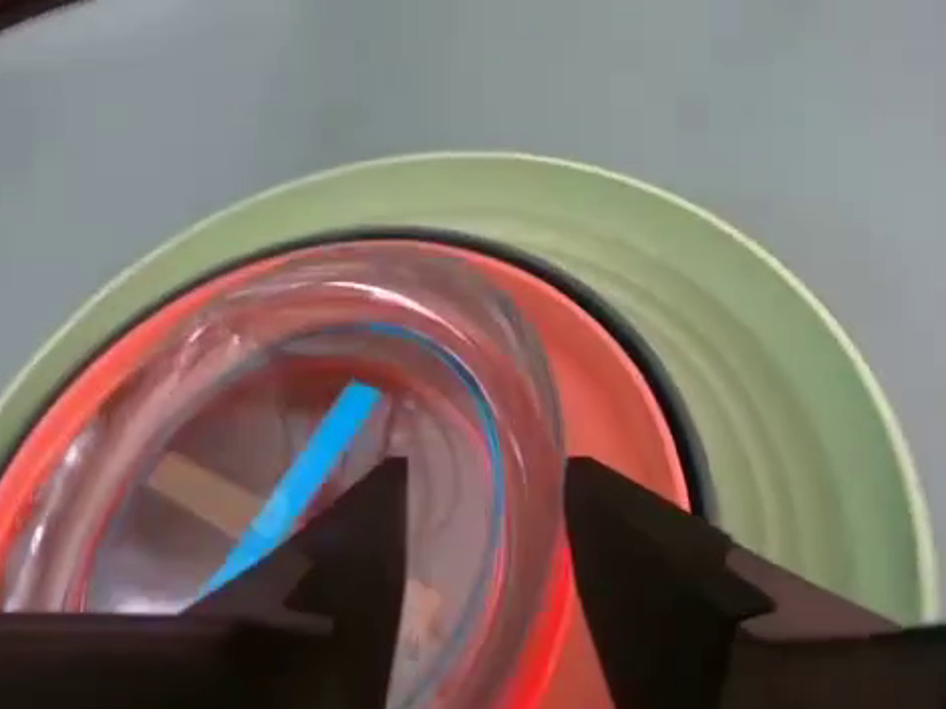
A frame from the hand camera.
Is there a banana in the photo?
No, there is no banana in view.
Which way to the salmon plate located at (620, 411) from the tool tip, left or right?
Right.
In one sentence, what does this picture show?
A dark gripper reaches over a clear, rounded container resting on a coral-red plate, which is stacked on a dark-rimmed piece and a larger green plate on a grey surface.
If we only count the gripper's forward direction, how far is the salmon plate located at (620, 411) from the fingertips? I need it in m.
0.060 metres.
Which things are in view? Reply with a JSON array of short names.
["green plate", "coral-red plate", "dark-rimmed dish", "clear rounded container", "bright blue strip", "dark gripper fingers", "grey surface"]
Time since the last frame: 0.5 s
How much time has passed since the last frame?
0.5 s
